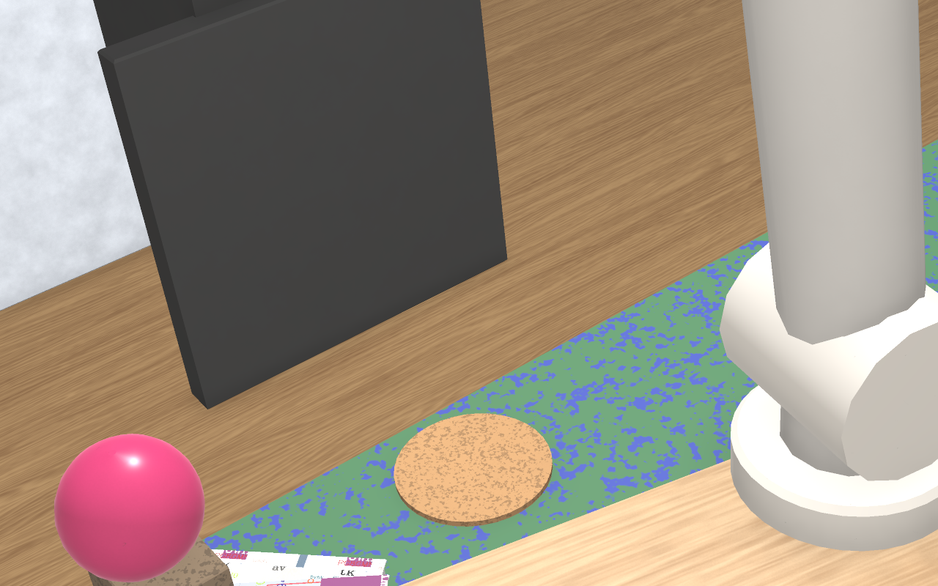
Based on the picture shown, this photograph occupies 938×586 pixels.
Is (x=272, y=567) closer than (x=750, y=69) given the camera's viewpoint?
No

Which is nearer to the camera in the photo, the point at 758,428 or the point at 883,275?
the point at 883,275

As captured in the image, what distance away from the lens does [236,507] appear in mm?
2167

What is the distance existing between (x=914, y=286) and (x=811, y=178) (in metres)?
0.099

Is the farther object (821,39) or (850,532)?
(850,532)

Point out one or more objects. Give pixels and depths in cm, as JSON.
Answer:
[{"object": "coaster", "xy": [473, 469], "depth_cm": 89.8}]

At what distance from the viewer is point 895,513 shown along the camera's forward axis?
2.601 ft

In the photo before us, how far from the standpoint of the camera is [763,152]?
2.368ft

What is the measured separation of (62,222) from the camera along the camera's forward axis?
8.759ft

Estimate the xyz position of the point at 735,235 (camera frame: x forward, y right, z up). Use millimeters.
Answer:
(2630, 493, 106)

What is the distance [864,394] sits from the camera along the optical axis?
2.437 feet

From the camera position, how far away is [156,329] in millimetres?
2572

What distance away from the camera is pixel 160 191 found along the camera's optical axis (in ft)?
6.994

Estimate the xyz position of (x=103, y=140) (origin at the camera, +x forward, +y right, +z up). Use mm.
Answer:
(2648, -681, 285)

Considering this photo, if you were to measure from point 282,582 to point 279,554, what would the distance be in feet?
0.126

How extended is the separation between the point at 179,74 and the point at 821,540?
1.475 meters

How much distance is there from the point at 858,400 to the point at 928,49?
102.75 inches

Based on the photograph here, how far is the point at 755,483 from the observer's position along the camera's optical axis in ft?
2.711
